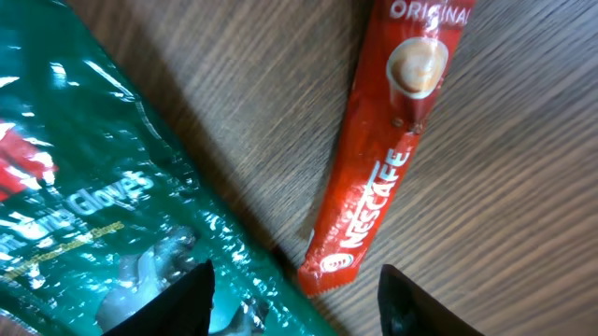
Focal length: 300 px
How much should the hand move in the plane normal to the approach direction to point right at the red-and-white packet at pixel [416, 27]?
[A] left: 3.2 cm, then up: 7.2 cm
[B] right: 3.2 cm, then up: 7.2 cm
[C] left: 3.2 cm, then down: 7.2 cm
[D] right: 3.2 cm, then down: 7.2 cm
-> [B]
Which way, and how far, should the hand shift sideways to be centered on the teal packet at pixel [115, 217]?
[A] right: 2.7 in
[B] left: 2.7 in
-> [B]
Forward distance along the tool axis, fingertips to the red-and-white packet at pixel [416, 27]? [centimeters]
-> 1.6 cm.
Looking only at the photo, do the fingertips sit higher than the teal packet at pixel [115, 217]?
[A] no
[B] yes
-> [A]
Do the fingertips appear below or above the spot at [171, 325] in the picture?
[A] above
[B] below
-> [A]
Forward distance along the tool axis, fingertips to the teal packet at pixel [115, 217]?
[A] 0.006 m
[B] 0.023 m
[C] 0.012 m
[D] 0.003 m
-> [B]
